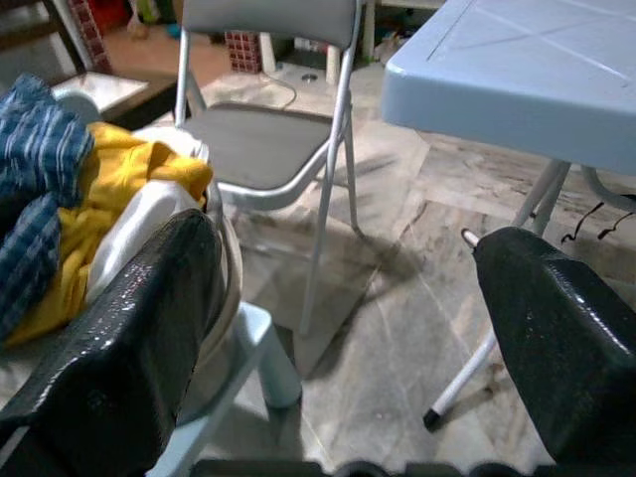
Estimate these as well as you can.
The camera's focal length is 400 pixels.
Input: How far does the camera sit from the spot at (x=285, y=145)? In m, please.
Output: approximately 0.880 m
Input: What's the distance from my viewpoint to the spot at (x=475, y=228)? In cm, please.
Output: approximately 122.7 cm
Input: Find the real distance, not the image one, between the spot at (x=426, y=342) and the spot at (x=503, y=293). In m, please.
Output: approximately 0.944 m
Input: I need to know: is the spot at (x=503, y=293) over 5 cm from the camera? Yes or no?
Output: yes
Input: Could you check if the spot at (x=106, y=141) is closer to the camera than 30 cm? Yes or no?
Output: no
